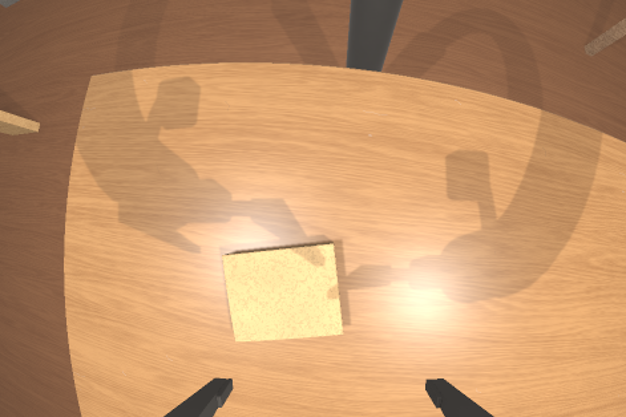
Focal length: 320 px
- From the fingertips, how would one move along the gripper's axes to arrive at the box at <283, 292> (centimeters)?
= 4.4 left, then 1.5 up, then 16.3 forward
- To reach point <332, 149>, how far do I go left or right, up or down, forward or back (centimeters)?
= 0.4 right, then 16.0 up, then 18.8 forward
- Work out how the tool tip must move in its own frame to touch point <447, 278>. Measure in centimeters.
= 12.7 right, then 2.4 up, then 18.8 forward
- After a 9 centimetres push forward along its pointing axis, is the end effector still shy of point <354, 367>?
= Yes.
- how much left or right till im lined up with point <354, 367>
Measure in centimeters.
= 2.7 right
